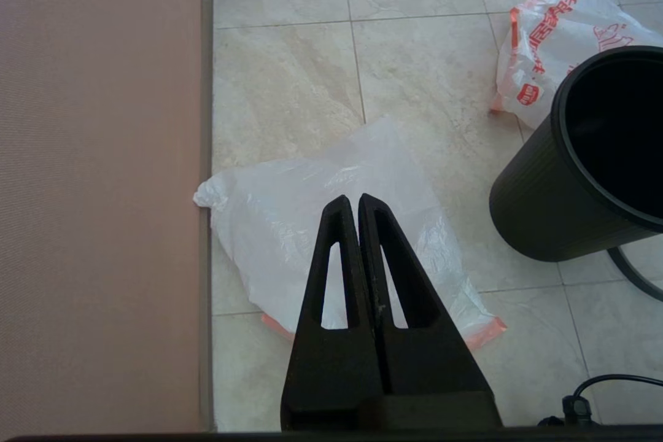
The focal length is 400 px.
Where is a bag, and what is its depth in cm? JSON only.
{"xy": [266, 198], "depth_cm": 58.1}
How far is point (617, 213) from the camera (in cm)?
43.6
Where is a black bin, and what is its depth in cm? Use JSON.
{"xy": [631, 123], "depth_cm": 60.5}
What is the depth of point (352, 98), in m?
0.82
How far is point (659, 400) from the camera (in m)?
0.64
